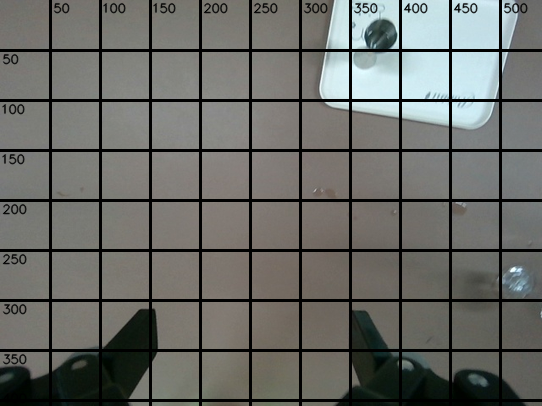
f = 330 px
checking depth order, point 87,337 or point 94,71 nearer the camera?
point 94,71

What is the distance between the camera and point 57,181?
66.2 cm

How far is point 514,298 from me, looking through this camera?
63.5 cm

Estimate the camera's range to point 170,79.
61.3 cm

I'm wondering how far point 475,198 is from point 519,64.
24.1 cm

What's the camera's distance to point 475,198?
61.0 cm

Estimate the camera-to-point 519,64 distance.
56.7 cm

